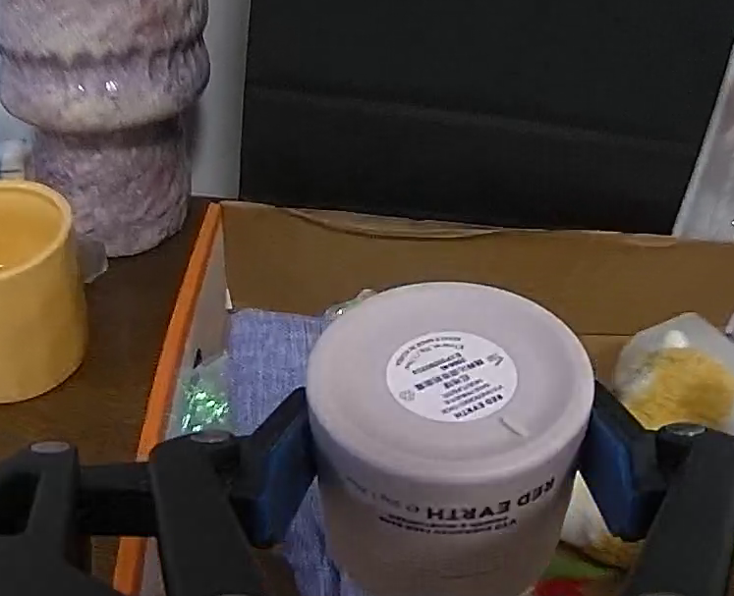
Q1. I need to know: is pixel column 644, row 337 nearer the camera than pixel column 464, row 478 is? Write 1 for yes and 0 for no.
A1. 0

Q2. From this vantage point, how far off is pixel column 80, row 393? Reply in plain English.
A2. The depth of pixel column 80, row 393 is 35.9 centimeters.

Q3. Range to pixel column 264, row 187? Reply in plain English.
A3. Seen from the camera, pixel column 264, row 187 lies at a depth of 39.8 centimeters.

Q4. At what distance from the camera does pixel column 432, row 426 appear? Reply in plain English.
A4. The camera sees pixel column 432, row 426 at a depth of 12.3 centimeters.

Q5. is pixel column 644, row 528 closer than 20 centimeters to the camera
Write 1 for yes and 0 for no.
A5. 1

